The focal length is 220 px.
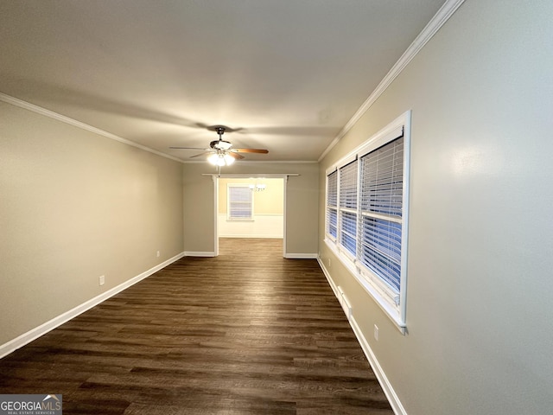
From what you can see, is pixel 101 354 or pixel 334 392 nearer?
pixel 334 392

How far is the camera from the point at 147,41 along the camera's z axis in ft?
4.47

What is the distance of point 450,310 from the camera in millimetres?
1050

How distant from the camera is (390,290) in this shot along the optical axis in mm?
1651

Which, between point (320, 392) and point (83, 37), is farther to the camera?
point (320, 392)

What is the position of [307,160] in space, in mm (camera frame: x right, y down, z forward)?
(742, -1139, 5336)

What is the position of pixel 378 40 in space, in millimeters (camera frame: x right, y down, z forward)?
(612, -1008, 1330)

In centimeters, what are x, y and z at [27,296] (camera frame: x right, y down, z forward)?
(-252, 90, 223)

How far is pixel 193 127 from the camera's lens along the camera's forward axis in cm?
292

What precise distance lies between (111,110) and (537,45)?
3167mm

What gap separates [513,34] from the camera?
30.6 inches

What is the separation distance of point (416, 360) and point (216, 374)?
1540mm

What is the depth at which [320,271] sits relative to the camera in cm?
466

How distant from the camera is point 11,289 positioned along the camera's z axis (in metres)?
2.11

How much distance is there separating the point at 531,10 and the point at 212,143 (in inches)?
112

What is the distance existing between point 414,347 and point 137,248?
4.23 m

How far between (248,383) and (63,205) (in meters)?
2.82

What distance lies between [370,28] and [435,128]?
0.67 metres

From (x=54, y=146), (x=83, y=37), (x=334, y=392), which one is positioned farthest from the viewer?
(x=54, y=146)

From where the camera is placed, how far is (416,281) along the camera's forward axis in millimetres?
1347

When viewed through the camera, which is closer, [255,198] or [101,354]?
[101,354]

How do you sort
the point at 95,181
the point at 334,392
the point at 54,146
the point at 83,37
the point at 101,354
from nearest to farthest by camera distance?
the point at 83,37
the point at 334,392
the point at 101,354
the point at 54,146
the point at 95,181

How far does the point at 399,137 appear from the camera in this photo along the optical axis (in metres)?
1.53
